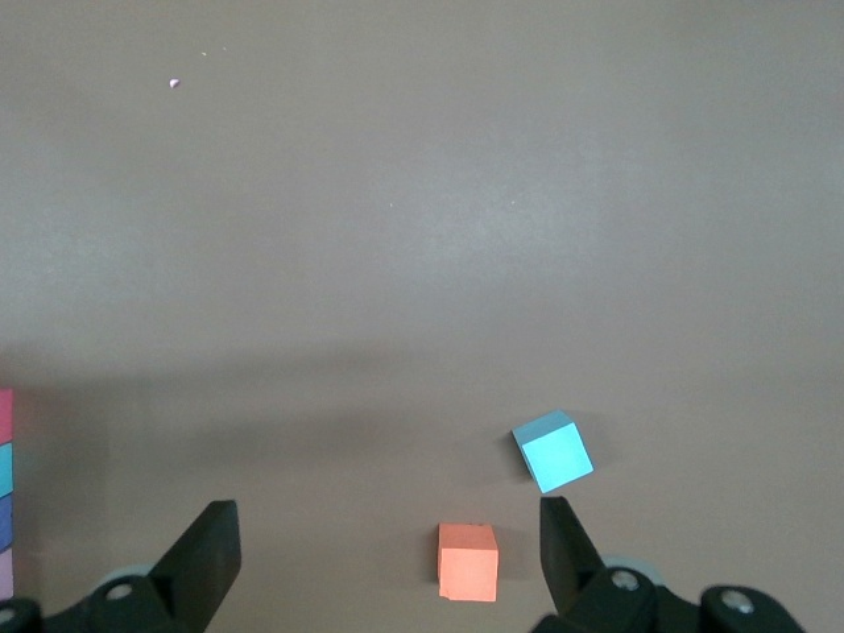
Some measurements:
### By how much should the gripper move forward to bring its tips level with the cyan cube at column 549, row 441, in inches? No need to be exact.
Around 14 inches.

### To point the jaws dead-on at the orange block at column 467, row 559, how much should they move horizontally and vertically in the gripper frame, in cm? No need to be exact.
Right by 6 centimeters; down by 25 centimeters.

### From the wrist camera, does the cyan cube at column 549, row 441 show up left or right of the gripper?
Right.

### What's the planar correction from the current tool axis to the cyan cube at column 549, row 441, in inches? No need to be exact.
Right by 6 inches; down by 4 inches.

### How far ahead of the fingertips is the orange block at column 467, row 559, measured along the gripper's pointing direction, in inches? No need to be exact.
Around 14 inches.

